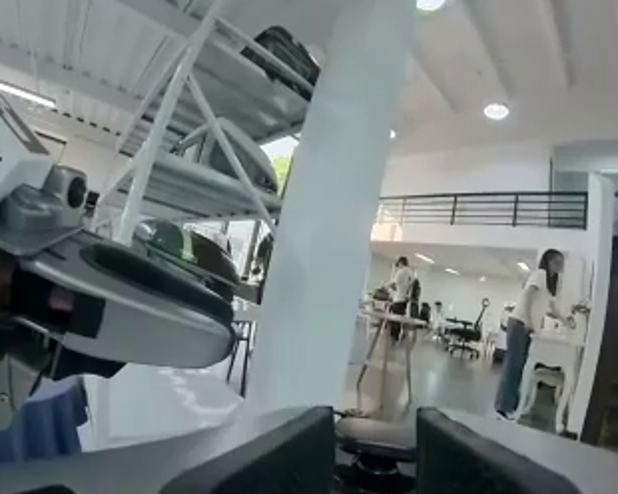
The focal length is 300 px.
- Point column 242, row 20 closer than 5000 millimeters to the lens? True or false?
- True.
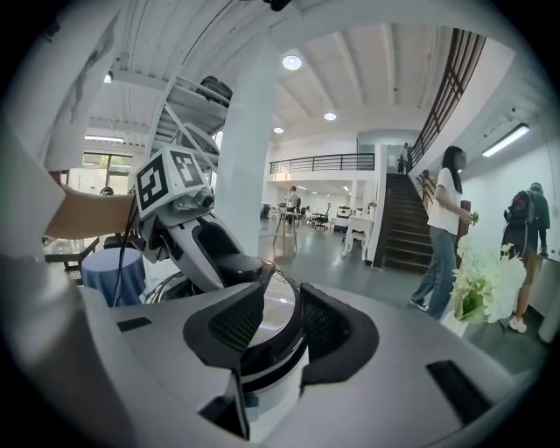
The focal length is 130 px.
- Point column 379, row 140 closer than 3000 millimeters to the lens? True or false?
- False.
